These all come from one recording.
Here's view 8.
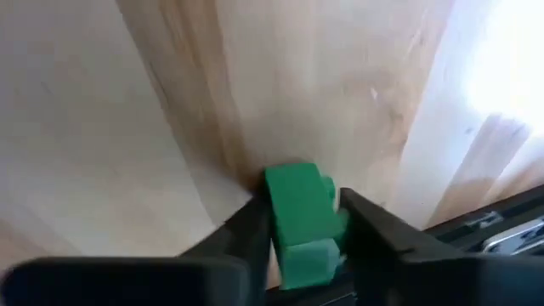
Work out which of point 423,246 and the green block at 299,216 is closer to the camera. Point 423,246 sits closer.
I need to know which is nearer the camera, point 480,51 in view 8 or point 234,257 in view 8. That's point 234,257 in view 8.
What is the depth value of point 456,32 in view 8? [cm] 9.5 centimetres, roughly.
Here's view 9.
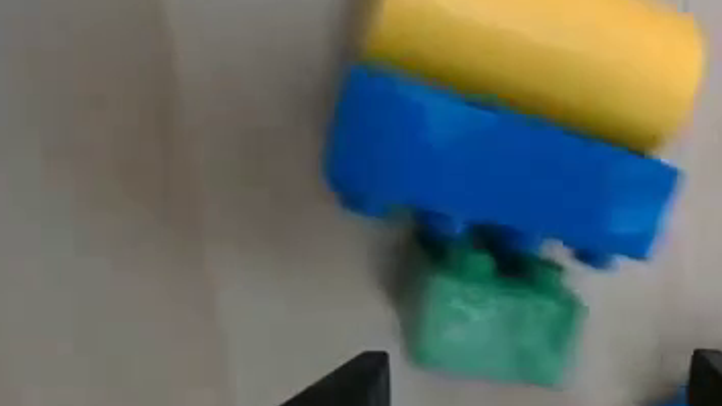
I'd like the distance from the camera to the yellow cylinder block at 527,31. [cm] About 11.7 centimetres.
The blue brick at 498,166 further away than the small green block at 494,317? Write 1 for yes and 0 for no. 0
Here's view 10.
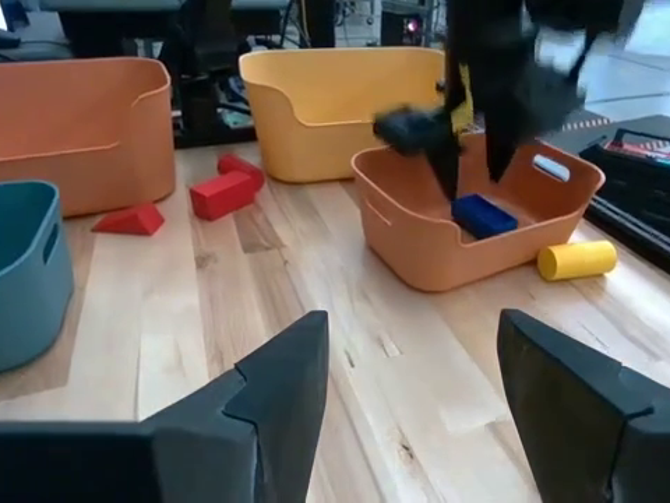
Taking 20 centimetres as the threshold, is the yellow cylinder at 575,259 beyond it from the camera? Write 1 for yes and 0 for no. 1
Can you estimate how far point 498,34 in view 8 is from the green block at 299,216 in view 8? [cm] Looks like 10.0 centimetres.
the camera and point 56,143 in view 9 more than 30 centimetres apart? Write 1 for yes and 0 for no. 0
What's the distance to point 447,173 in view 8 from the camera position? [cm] Its depth is about 15.8 centimetres.
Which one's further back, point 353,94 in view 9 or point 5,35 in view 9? My answer is point 5,35 in view 9.
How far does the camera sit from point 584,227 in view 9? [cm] Point 584,227 in view 9 sits about 12.8 centimetres away.
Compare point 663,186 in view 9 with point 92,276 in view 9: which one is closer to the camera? Should be point 663,186 in view 9.
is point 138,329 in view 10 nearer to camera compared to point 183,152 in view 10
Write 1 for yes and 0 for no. 1
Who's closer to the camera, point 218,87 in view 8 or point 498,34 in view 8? Point 218,87 in view 8.
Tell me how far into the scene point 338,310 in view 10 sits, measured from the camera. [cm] I'd estimate 36.4 centimetres.
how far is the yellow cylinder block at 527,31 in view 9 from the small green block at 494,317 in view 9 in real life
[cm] Somewhere around 6.3 centimetres.
